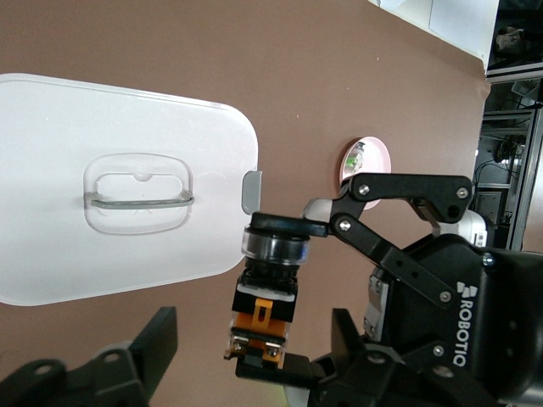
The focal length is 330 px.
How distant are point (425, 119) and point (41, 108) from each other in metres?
0.939

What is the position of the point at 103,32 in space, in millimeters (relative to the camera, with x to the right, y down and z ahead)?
(-245, -250, 467)

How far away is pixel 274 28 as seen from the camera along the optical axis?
2.048 feet

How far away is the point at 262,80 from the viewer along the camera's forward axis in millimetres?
629

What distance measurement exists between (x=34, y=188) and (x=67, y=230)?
5.3cm

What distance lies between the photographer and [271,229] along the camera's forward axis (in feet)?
0.484

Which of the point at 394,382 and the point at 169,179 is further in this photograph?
the point at 169,179

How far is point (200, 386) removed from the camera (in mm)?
664

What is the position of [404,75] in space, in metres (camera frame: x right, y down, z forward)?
(0.345, -0.351, 0.867)

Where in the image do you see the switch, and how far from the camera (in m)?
[268,296], 0.142 m

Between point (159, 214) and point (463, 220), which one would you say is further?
point (159, 214)

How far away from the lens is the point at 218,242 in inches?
18.36

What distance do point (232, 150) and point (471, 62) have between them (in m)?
0.990

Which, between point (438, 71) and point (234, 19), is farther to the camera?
point (438, 71)

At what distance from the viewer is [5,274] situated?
12.83 inches

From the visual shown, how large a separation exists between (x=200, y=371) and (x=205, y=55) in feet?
1.967

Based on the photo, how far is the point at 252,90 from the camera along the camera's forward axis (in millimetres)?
619

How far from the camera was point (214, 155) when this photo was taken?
1.436 ft
